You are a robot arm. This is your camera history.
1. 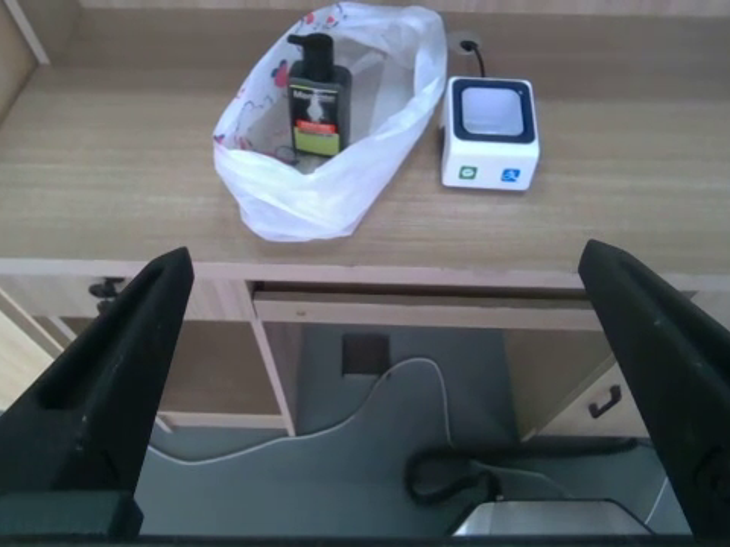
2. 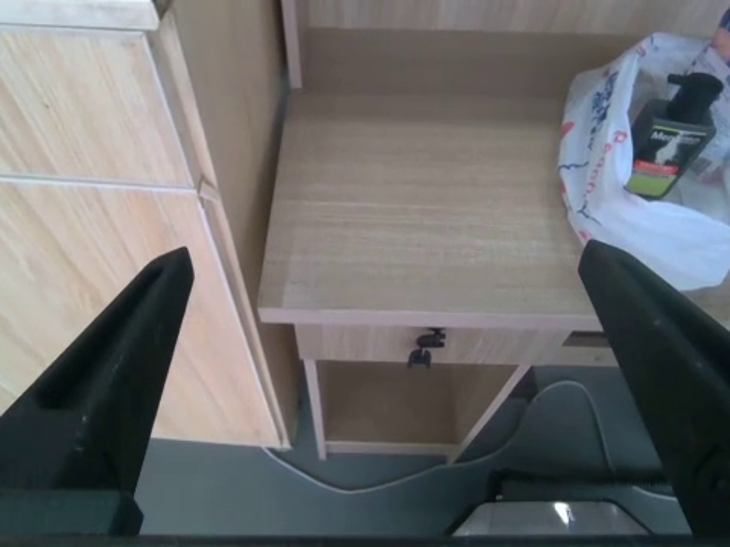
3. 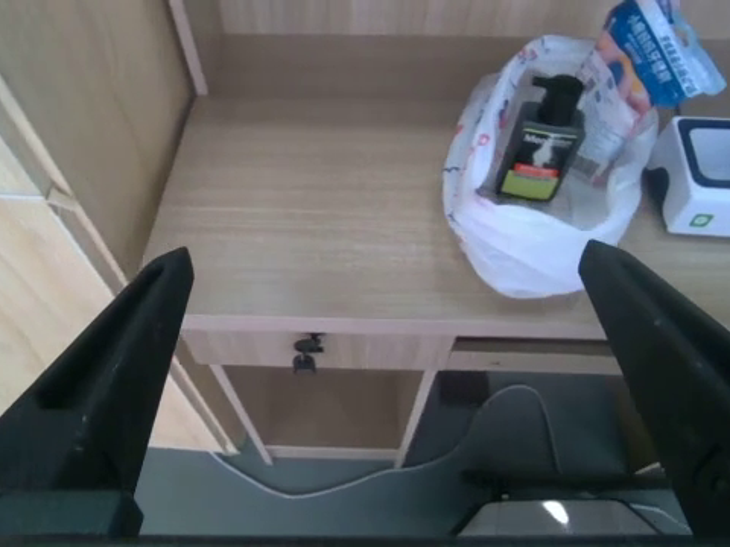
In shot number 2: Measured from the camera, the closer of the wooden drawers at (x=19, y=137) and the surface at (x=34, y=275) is the wooden drawers at (x=19, y=137).
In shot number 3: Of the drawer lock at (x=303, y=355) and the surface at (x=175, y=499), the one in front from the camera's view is the drawer lock at (x=303, y=355).
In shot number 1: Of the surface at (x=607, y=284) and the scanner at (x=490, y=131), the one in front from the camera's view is the surface at (x=607, y=284).
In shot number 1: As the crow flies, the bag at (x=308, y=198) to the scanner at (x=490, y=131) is 20.2 centimetres.
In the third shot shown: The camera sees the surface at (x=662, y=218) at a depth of 53.1 centimetres.
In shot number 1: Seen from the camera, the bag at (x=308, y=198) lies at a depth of 44.0 centimetres.
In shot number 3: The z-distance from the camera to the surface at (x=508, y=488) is 101.8 centimetres.
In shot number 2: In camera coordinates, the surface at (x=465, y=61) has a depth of 67.5 centimetres.
